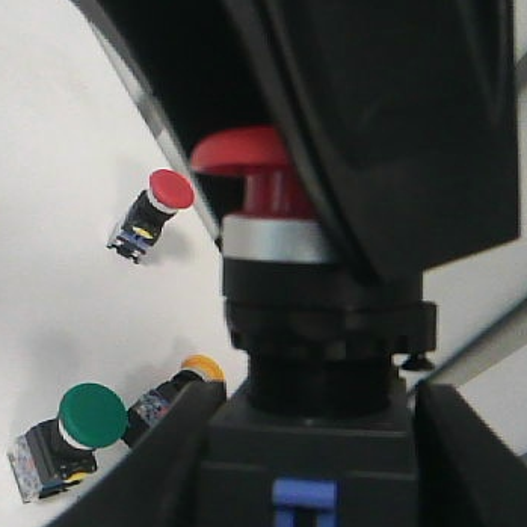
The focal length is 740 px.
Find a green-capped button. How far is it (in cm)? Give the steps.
Position in the image: (91, 409)
Edges: (59, 416), (126, 416)
Span in the image = 126 - 59 = 67 px
Real span ≈ 3.7 cm
Distance = focal length × real span / span in the image = 740 × 3.7 / 67 = 40.9 cm
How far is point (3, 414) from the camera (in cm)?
46.4
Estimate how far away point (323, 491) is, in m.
0.09
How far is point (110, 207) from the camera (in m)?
0.64
